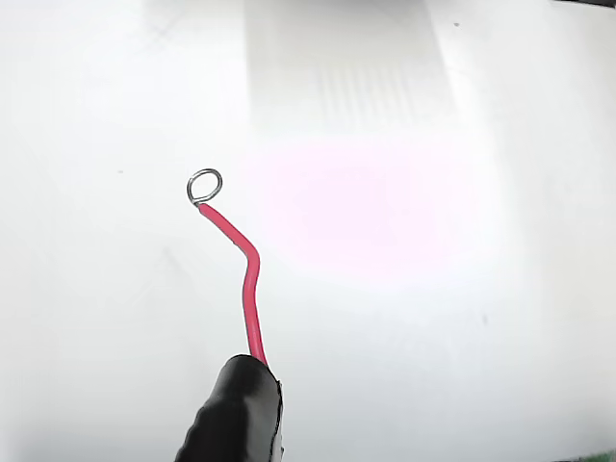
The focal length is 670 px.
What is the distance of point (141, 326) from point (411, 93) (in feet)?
0.508

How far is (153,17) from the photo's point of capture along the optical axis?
31.2 centimetres

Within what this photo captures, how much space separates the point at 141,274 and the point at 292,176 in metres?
0.073

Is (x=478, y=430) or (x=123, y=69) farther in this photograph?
(x=123, y=69)

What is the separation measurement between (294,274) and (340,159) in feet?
0.179

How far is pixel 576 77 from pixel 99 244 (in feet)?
0.779

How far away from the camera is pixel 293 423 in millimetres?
228

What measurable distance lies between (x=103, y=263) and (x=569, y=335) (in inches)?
7.39

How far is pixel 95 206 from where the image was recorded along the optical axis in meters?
0.264

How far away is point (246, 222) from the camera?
0.262 meters

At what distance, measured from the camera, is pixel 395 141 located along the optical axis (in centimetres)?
28.1

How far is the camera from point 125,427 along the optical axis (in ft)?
0.736

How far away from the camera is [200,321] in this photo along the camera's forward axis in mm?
243

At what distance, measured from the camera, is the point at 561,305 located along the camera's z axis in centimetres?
25.0

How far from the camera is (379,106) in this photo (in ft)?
0.947

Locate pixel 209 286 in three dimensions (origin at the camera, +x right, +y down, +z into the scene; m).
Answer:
(-0.044, 0.020, 0.250)

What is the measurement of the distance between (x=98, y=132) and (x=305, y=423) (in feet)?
0.513

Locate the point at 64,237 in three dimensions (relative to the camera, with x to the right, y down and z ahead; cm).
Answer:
(-10.9, 0.2, 25.7)

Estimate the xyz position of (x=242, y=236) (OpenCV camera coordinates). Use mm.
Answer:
(-33, 1, 259)

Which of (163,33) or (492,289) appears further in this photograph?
(163,33)

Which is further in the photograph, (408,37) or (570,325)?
(408,37)
